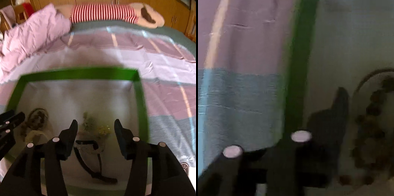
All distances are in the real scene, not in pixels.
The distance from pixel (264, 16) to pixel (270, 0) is 2.0 centimeters.
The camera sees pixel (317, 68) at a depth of 17.9 centimeters.
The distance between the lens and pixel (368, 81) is 18.2 centimeters.
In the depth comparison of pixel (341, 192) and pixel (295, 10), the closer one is pixel (295, 10).
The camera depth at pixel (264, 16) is 23.5 centimeters.
